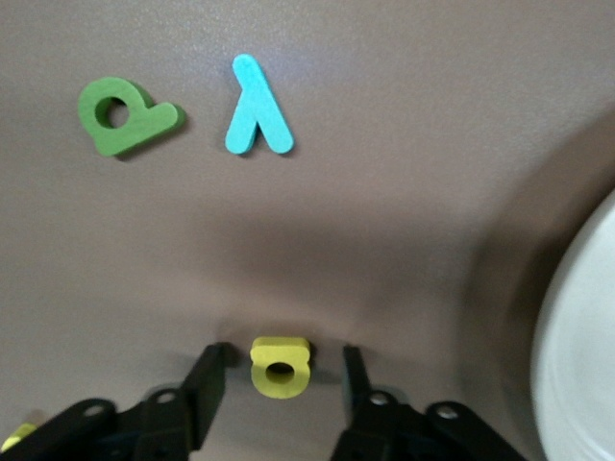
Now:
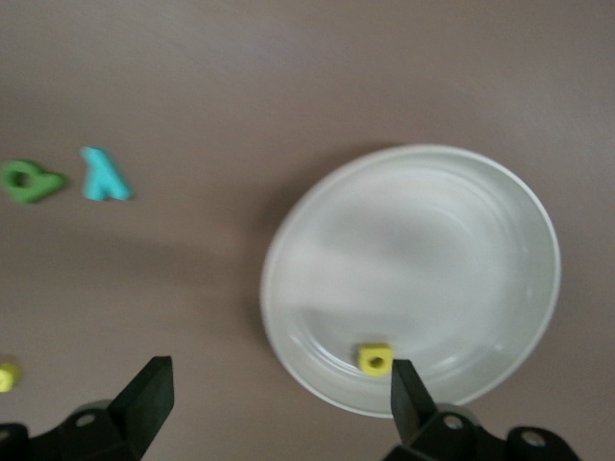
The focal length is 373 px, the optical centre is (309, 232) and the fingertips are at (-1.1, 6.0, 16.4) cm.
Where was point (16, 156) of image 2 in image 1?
[108, 71]
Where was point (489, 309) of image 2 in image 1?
out of view
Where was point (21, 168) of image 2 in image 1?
[120, 92]
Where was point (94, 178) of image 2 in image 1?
[244, 111]
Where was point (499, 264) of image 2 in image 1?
out of view
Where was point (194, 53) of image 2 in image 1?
out of view
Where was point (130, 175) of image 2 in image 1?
[293, 112]
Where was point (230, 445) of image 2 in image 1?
out of view
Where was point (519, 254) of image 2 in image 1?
out of view
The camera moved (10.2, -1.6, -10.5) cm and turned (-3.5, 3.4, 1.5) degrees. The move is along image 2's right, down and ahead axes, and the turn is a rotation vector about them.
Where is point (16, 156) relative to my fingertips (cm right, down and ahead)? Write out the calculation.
In image 1: (108, 71)
Lens distortion: small
Corrected for the turn = (108, 71) rotated by (3.5, -3.4, -1.5) degrees = (67, 43)
Shift in y = 43 − 156 = -113 px
Pixels from centre = 43 − 232 = -189 px
Depth = (focal length × move down − pixels from centre × move ahead) ÷ shift = (373 × (-1.6) − (-189) × (-10.5)) ÷ (-113) = (-596.8 − 1984.5) ÷ (-113) = -2581.3 ÷ (-113) = 22.8 cm
Right of the camera ≈ -18.1 cm
Down from the camera ≈ -4.7 cm
Offset = (right, down, depth) − fingertips = (-18.1, -4.7, 22.8) − (-1.1, 6.0, 16.4) = (-17.0, -10.7, 6.4) cm
Would closing now pinch that exact spot? no
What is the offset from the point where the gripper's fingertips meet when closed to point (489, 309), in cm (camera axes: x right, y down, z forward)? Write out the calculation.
In image 1: out of view, so can't triangulate
Estimated depth ≈ 27.5 cm
Right of the camera ≈ 13.4 cm
Down from the camera ≈ 5.8 cm
Offset = (right, down, depth) − fingertips = (13.4, 5.8, 27.5) − (-1.1, 6.0, 16.4) = (14.5, -0.2, 11.1) cm
Would closing now pinch that exact spot? no
